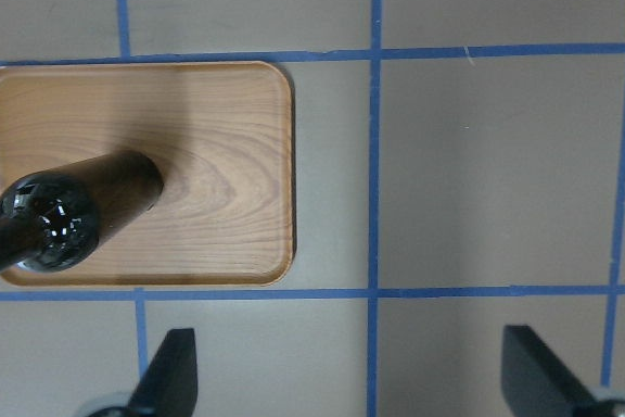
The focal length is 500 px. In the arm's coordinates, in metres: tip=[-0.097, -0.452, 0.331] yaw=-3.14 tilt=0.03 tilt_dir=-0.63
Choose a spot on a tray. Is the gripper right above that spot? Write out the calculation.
Tray: at (213, 122)
Spot straight below the gripper: (331, 185)
Gap right in the picture: about -0.115 m
Gap up in the picture: about 0.065 m
Picture right, in the arm's axes = (cos(yaw), sin(yaw)) = (cos(-3.14), sin(-3.14)) = (-1.000, -0.002)
Picture up, in the arm's axes = (-sin(yaw), cos(yaw)) = (0.002, -1.000)
Move = gap right * picture right + gap up * picture up = -0.115 * (-1.000, -0.002) + 0.065 * (0.002, -1.000) = (0.115, -0.065) m
Goal = tip + move = (-0.097, -0.452) + (0.115, -0.065) = (0.018, -0.517) m
Length of the move = sqrt(0.115^2 + (-0.065)^2) = 0.132 m
Lined up (within 0.02 m)? 0.132 >= 0.02, so no
